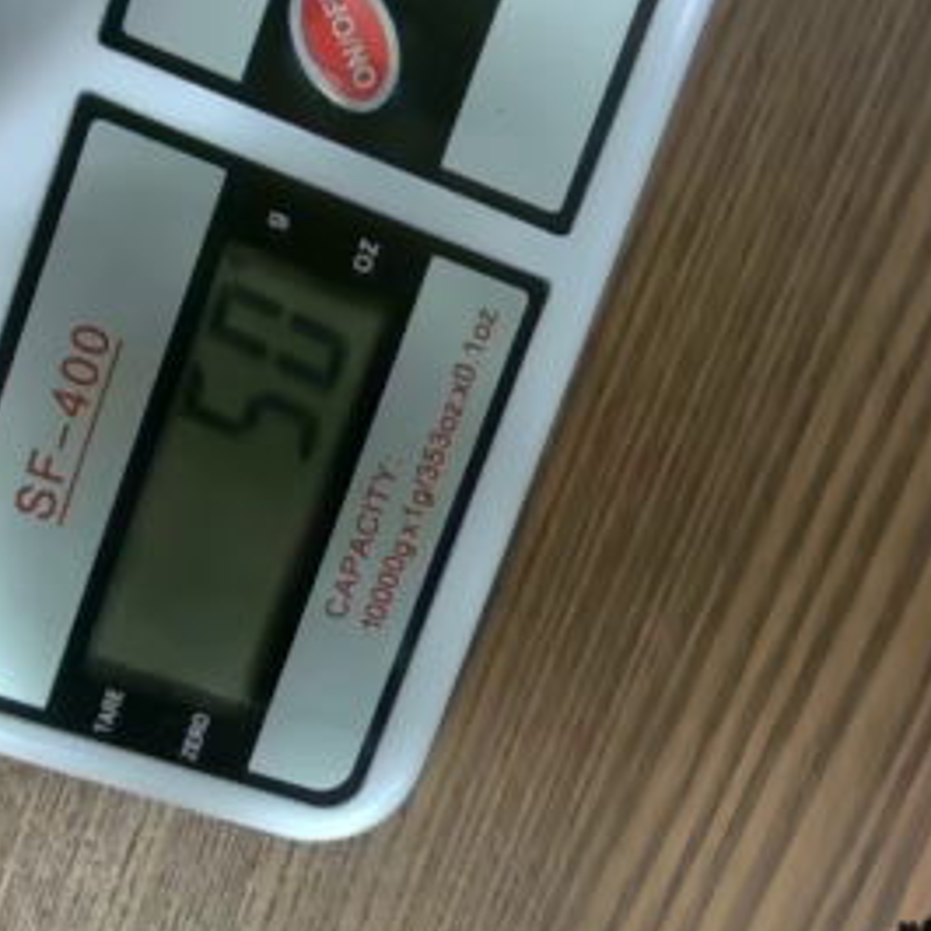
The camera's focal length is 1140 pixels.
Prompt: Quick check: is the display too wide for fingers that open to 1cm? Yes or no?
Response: yes

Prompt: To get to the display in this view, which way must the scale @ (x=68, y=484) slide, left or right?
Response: right

